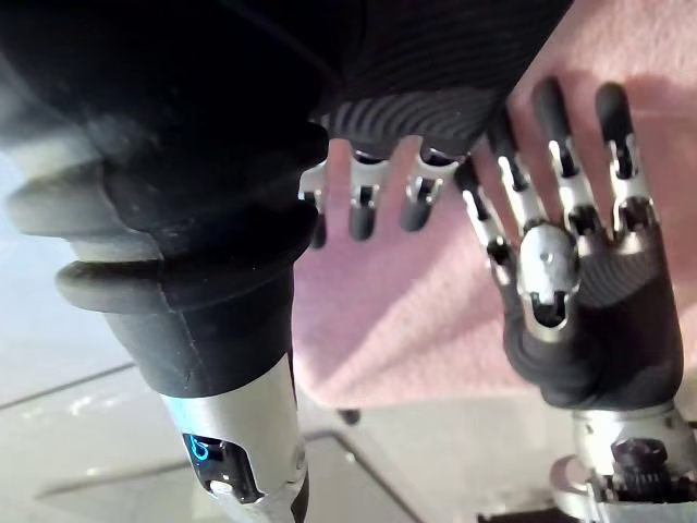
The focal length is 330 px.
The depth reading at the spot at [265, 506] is 10.2 cm.
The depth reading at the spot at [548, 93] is 16.0 cm.
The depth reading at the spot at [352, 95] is 7.3 cm.
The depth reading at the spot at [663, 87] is 17.2 cm.
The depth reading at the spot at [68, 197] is 4.6 cm.
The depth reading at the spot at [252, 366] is 8.0 cm.
